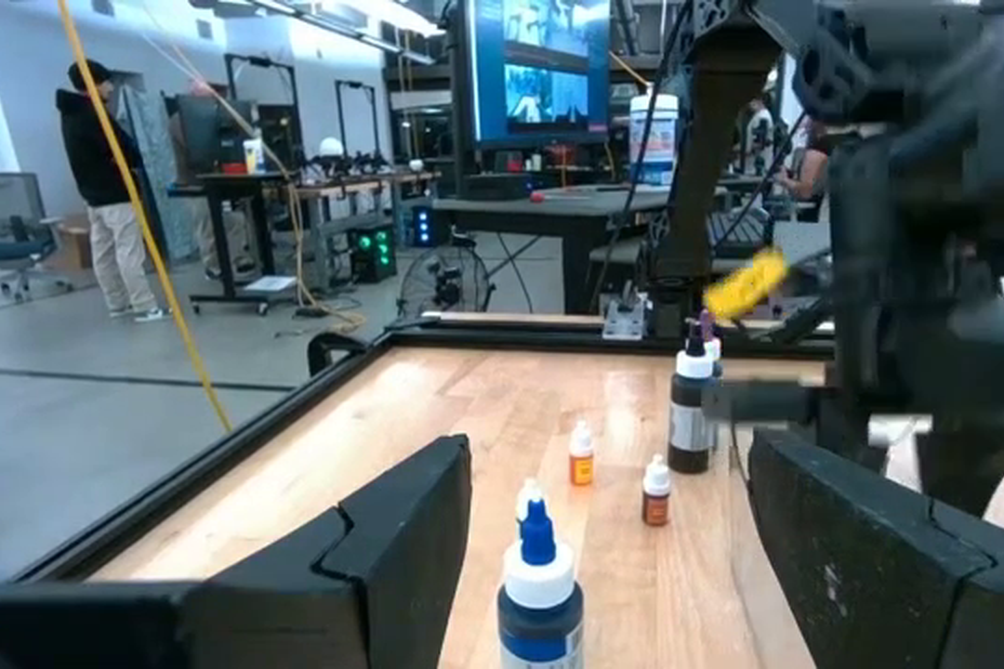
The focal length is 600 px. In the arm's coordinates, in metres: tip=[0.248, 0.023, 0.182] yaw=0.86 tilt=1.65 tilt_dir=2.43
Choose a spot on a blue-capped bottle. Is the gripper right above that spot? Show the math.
Blue-capped bottle: at (541, 591)
Spot straight below the gripper: below the image
Offset right in the image ~ -0.015 m
Offset up in the image ~ 0.093 m
Image right, in the arm's axes = (cos(yaw), sin(yaw)) = (cos(0.86), sin(0.86)) = (0.652, 0.758)
Image up, in the arm's axes = (-sin(yaw), cos(yaw)) = (-0.758, 0.652)
Move = offset right * image right + offset up * image up = -0.015 * (0.652, 0.758) + 0.093 * (-0.758, 0.652) = (-0.080, 0.049) m
Goal = tip + move = (0.248, 0.023) + (-0.080, 0.049) = (0.168, 0.072) m
Length of the move = sqrt((-0.080)**2 + 0.049**2) = 0.094 m
Lined up (within 0.02 m)? 0.094 >= 0.02, so no
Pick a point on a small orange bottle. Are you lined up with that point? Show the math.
Small orange bottle: at (579, 439)
Spot straight below the gripper: below the image
Offset right in the image ~ 0.009 m
Offset up in the image ~ 0.330 m
Image right, in the arm's axes = (cos(yaw), sin(yaw)) = (cos(0.86), sin(0.86)) = (0.652, 0.758)
Image up, in the arm's axes = (-sin(yaw), cos(yaw)) = (-0.758, 0.652)
Move = offset right * image right + offset up * image up = 0.009 * (0.652, 0.758) + 0.330 * (-0.758, 0.652) = (-0.244, 0.222) m
Goal = tip + move = (0.248, 0.023) + (-0.244, 0.222) = (0.004, 0.245) m
Length of the move = sqrt((-0.244)**2 + 0.222**2) = 0.330 m
Lined up (within 0.02 m)? 0.330 >= 0.02, so no
